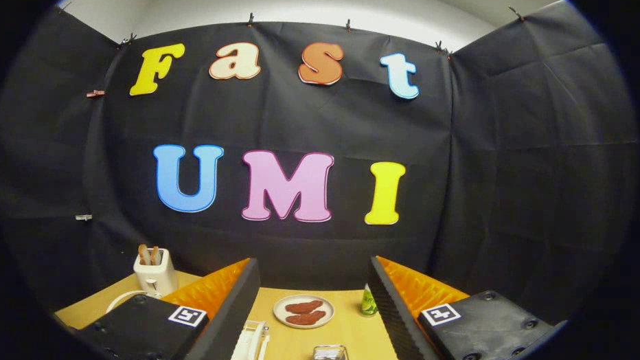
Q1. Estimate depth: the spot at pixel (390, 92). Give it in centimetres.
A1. 88.9 cm

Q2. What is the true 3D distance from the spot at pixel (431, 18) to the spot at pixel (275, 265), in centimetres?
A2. 193.0 cm

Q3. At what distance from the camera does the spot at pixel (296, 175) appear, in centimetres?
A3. 84.0 cm

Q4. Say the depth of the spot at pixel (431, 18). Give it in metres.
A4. 1.008 m

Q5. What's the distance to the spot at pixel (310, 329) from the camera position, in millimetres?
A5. 532 mm

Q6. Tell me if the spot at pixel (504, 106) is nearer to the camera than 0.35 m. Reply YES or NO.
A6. NO

